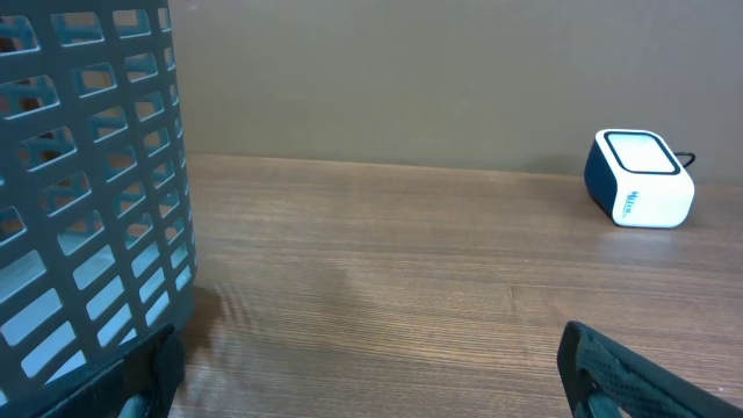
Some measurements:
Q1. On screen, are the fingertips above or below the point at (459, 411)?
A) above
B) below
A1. A) above

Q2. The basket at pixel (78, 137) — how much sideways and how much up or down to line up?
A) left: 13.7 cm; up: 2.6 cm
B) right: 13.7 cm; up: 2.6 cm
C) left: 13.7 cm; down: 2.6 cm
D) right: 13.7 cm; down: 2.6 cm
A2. A) left: 13.7 cm; up: 2.6 cm

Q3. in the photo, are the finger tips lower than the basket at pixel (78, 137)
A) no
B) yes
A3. B) yes

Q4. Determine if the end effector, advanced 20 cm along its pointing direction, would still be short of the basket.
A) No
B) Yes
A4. A) No

